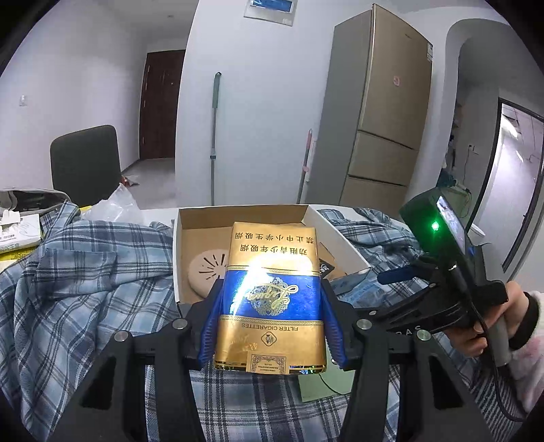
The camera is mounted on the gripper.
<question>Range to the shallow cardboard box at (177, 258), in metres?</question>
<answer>Around 0.220 m</answer>
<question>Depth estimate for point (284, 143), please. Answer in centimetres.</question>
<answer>Around 132.8 cm</answer>
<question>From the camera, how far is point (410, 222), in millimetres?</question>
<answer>Around 123 mm</answer>
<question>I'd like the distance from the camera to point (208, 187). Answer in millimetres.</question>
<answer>Around 1353 mm</answer>
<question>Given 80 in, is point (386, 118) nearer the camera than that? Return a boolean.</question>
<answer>True</answer>
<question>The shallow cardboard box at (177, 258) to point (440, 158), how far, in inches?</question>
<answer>Around 72.0 in</answer>
